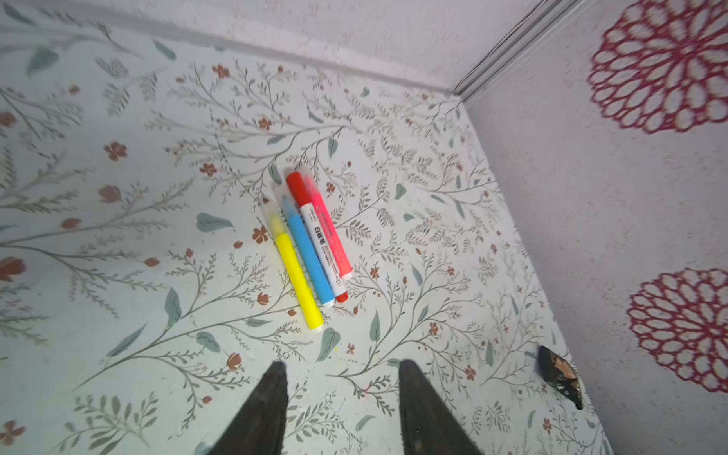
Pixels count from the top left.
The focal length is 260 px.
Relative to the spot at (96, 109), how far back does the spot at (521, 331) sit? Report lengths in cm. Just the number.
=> 22.4
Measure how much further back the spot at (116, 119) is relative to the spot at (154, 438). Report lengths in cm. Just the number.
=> 4.7
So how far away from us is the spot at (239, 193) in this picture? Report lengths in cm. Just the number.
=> 26.7
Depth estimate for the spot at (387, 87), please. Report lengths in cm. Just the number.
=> 46.6
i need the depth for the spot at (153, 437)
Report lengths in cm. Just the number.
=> 18.0
